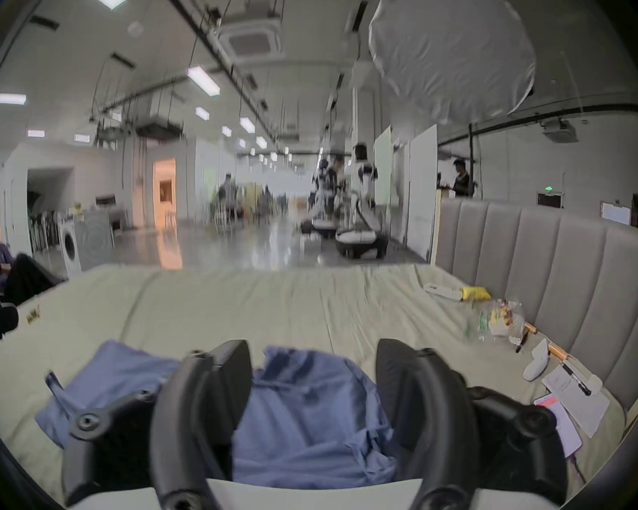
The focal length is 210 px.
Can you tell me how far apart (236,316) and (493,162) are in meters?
8.529

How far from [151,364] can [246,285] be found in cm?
47.6

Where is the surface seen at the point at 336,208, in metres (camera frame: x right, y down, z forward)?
(0.345, -0.913, 4.111)

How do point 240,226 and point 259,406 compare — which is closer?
point 259,406

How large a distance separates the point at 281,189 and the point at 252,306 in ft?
22.852

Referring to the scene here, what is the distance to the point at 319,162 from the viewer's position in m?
3.950

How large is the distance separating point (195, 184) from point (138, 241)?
9.244 feet

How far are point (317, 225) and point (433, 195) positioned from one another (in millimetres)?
2164

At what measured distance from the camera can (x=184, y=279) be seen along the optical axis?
0.795 meters

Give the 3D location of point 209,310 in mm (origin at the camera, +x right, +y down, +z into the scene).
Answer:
(-331, 170, 582)

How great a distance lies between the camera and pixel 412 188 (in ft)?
9.882

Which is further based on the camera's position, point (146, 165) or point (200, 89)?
point (146, 165)

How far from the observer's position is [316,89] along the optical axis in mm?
5683

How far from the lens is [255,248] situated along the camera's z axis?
353.0 cm

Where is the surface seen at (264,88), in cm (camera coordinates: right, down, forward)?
(-181.3, -557.7, 558.6)

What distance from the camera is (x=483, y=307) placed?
554 mm

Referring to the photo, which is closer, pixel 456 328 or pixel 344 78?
pixel 456 328

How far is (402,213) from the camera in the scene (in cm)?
347.7

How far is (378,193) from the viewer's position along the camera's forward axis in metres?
3.717

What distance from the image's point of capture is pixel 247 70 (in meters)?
4.633

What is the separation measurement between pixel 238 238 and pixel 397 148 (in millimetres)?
3740

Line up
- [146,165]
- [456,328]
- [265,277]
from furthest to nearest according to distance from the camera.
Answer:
1. [146,165]
2. [265,277]
3. [456,328]

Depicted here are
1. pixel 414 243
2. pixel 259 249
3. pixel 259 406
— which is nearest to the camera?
pixel 259 406
